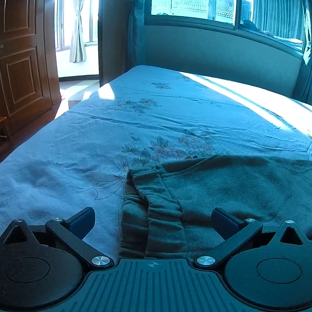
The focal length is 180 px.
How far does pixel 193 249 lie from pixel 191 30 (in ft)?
5.315

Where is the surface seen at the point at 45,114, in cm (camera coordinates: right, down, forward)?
(-130.6, -51.2, 179.3)

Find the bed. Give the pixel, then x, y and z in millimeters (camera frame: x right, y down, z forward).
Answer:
(177, 119), at (59, -98, 477)

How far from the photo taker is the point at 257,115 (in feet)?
1.835

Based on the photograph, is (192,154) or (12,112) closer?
(192,154)

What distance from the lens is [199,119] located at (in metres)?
0.490

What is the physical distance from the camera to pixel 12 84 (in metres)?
1.219

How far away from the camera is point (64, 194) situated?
24.8cm

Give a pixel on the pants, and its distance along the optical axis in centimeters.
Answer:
(237, 189), 27.4 centimeters

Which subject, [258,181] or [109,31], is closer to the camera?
[258,181]

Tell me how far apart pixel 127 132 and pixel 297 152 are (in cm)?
46.3

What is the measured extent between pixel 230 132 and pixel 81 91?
259.0 centimetres

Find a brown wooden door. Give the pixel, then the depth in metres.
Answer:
(21,60), 1.226 metres

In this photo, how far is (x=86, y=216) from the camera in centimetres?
11.9

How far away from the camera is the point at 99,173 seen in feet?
0.975

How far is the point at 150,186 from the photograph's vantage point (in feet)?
0.838

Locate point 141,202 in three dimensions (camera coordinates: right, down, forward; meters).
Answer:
(-0.019, 0.061, 0.228)

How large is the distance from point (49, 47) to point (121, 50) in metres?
1.009

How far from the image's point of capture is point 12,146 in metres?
1.304
